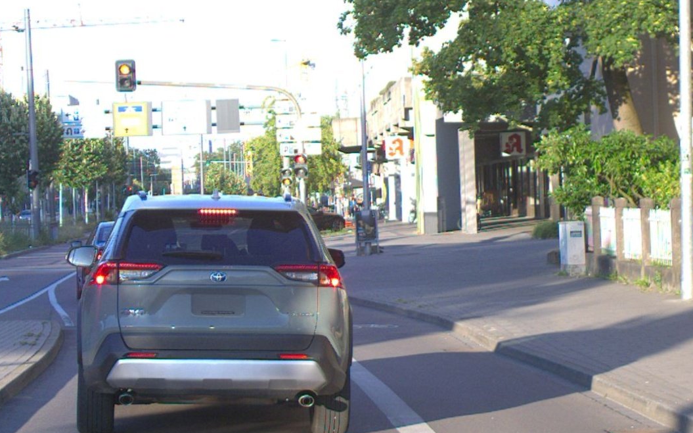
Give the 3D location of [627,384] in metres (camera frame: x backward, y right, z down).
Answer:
(-19.40, 2.41, 1.43)

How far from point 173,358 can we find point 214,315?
378mm

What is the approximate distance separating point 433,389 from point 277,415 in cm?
594

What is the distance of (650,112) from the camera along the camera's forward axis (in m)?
46.6

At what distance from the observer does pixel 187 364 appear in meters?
14.1

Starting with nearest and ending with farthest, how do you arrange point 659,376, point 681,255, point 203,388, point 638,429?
point 203,388
point 638,429
point 659,376
point 681,255

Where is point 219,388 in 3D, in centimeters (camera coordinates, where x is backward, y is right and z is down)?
(-1405, -79, 107)

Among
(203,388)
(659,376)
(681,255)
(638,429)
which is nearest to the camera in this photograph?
(203,388)

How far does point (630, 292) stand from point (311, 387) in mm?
20417

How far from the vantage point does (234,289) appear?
46.1ft

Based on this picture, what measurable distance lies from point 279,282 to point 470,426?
3118 millimetres

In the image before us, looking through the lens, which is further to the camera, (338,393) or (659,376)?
(659,376)

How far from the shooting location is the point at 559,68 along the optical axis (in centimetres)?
4316

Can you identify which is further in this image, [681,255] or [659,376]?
[681,255]

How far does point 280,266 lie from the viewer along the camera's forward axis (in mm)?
14262

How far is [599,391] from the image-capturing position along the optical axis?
66.4 feet

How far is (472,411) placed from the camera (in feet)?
59.2

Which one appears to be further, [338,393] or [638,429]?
[638,429]

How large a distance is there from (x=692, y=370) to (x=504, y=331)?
23.3 feet

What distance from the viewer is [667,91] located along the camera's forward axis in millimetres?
49859

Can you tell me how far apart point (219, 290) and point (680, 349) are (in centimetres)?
953

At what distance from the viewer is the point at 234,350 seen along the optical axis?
14123 millimetres

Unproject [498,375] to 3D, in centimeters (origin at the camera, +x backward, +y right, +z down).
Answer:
(-2202, 149, 154)
